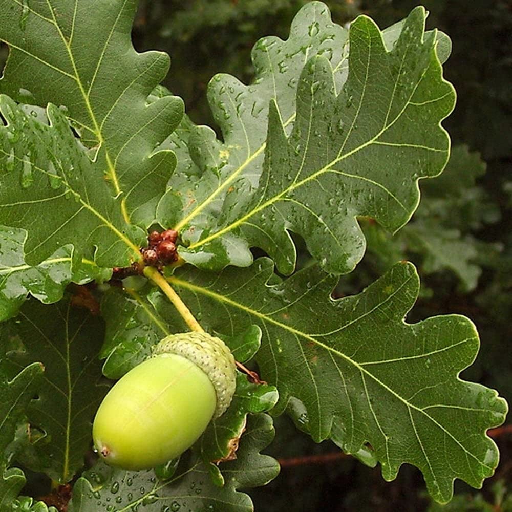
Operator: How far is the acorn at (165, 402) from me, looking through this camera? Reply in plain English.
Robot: Roughly 0.219m.
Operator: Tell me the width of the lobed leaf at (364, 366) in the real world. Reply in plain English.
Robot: Best guess: 0.037m.
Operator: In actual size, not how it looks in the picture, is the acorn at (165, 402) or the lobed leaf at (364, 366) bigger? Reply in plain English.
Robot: The bigger one is the lobed leaf.
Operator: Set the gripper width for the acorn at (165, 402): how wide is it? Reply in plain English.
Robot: I'd estimate 0.017m.
